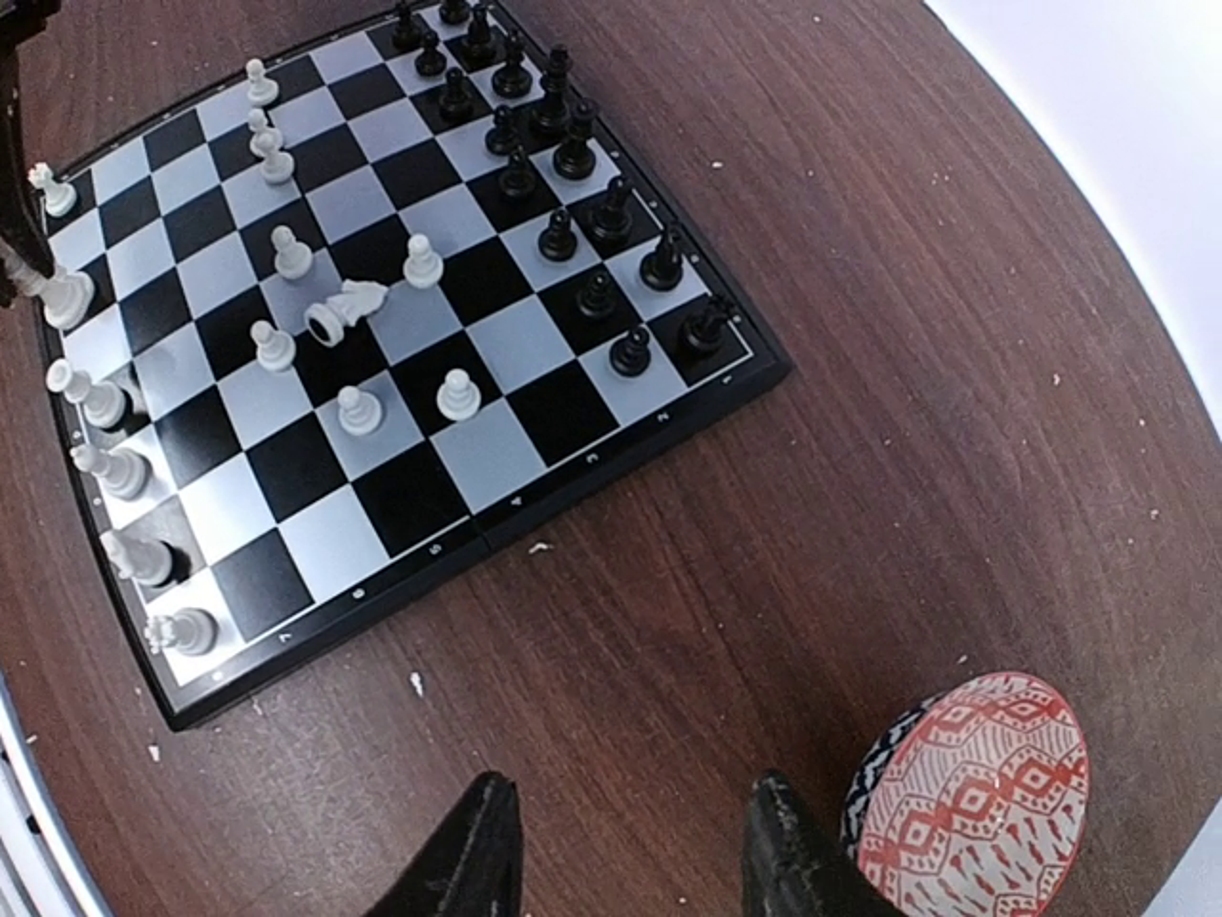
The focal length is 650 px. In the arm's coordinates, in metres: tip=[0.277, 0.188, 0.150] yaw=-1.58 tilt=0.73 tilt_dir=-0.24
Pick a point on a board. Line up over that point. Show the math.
Board: at (302, 530)
Where the gripper would land: (554, 713)
Offset right in the picture ≈ -0.093 m
Offset up in the picture ≈ 0.062 m
Picture right, in the arm's axes = (cos(yaw), sin(yaw)) = (cos(-1.58), sin(-1.58)) = (-0.009, -1.000)
Picture up, in the arm's axes = (-sin(yaw), cos(yaw)) = (1.000, -0.009)
Move = offset right × picture right + offset up × picture up = -0.093 × (-0.009, -1.000) + 0.062 × (1.000, -0.009) = (0.063, 0.092) m
Goal = tip + move = (0.277, 0.188) + (0.063, 0.092) = (0.340, 0.280) m
Distance to move = √(0.063² + 0.092²) = 0.112 m
Lined up already (within 0.02 m)? 0.112 ≥ 0.02, so no
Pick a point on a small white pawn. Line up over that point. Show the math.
Small white pawn: at (461, 400)
Where the gripper would land: (554, 713)
Offset right in the picture ≈ -0.036 m
Offset up in the picture ≈ 0.110 m
Picture right, in the arm's axes = (cos(yaw), sin(yaw)) = (cos(-1.58), sin(-1.58)) = (-0.009, -1.000)
Picture up, in the arm's axes = (-sin(yaw), cos(yaw)) = (1.000, -0.009)
Move = offset right × picture right + offset up × picture up = -0.036 × (-0.009, -1.000) + 0.110 × (1.000, -0.009) = (0.110, 0.035) m
Goal = tip + move = (0.277, 0.188) + (0.110, 0.035) = (0.387, 0.223) m
Distance to move = √(0.110² + 0.035²) = 0.115 m
Lined up already (within 0.02 m)? 0.115 ≥ 0.02, so no
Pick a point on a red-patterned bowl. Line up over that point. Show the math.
Red-patterned bowl: at (978, 803)
Where the gripper would land: (554, 713)
Offset right in the picture ≈ 0.182 m
Offset up in the picture ≈ -0.057 m
Picture right, in the arm's axes = (cos(yaw), sin(yaw)) = (cos(-1.58), sin(-1.58)) = (-0.009, -1.000)
Picture up, in the arm's axes = (-sin(yaw), cos(yaw)) = (1.000, -0.009)
Move = offset right × picture right + offset up × picture up = 0.182 × (-0.009, -1.000) + (-0.057) × (1.000, -0.009) = (-0.059, -0.181) m
Goal = tip + move = (0.277, 0.188) + (-0.059, -0.181) = (0.218, 0.007) m
Distance to move = √((-0.059)² + (-0.181)²) = 0.190 m
Lined up already (within 0.02 m)? 0.190 ≥ 0.02, so no
